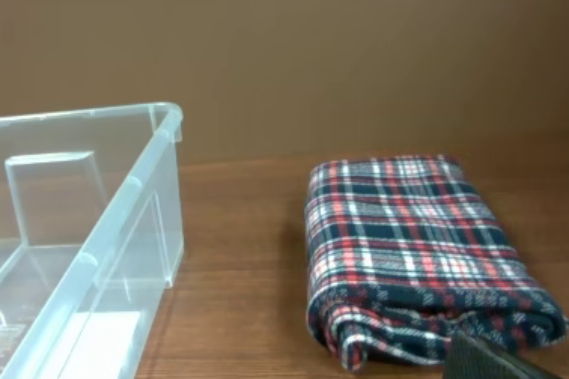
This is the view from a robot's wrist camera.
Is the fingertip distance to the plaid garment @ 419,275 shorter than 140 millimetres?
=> no
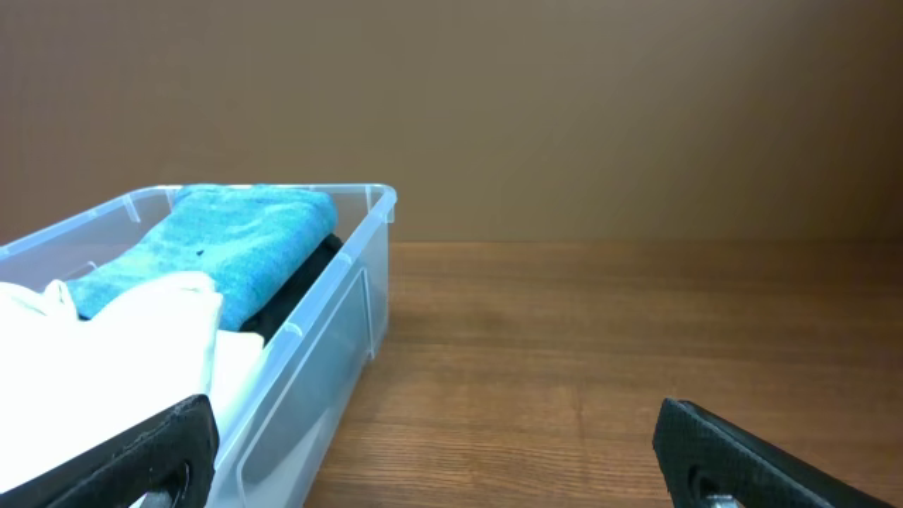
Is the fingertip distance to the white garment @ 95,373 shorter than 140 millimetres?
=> no
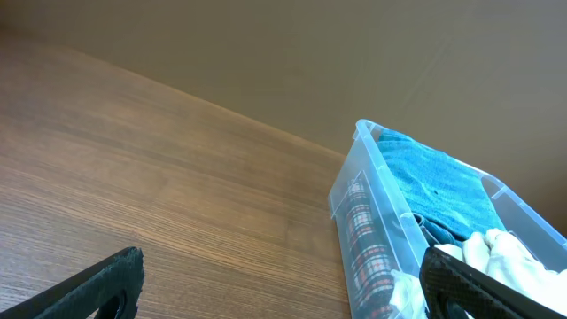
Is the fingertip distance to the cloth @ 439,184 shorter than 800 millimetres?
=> yes
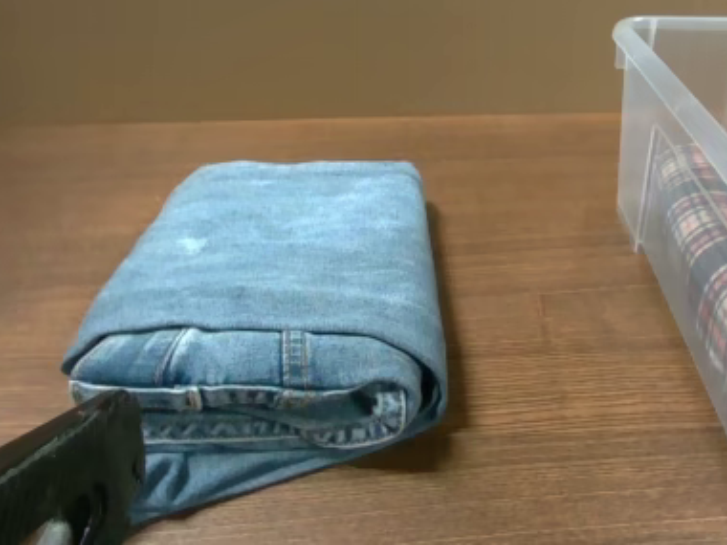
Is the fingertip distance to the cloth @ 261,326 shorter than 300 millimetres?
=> yes
